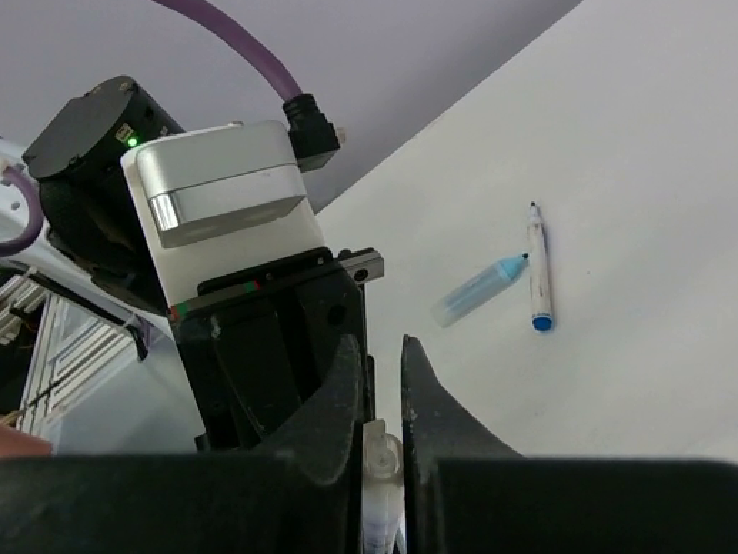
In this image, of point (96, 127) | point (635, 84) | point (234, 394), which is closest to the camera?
point (234, 394)

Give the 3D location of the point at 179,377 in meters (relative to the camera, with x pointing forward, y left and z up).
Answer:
(0.718, 0.240, -0.128)

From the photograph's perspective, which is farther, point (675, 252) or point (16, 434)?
point (16, 434)

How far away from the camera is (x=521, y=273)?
0.496 meters

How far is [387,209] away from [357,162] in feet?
0.506

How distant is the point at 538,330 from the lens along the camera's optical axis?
0.450 metres

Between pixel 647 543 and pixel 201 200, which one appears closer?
pixel 647 543

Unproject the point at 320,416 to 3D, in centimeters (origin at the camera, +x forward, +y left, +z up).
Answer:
(9.4, 0.8, -2.3)

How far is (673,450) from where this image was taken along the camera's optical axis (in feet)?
1.135

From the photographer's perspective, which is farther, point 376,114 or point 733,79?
point 376,114

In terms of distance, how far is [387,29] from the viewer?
692mm

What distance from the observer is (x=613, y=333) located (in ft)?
1.358

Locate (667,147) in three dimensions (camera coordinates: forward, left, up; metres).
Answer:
(0.478, -0.263, 0.114)

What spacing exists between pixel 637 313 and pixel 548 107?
284 mm

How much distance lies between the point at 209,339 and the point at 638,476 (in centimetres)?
16.7

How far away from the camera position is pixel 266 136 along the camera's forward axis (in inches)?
6.11

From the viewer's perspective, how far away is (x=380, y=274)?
21.6 cm

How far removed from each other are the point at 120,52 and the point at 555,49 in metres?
0.500

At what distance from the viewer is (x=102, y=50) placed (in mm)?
624

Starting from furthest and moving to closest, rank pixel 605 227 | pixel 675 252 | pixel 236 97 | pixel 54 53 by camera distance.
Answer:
pixel 236 97 → pixel 54 53 → pixel 605 227 → pixel 675 252

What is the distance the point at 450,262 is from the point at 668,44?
0.312 meters

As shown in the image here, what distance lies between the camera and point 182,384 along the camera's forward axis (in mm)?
706
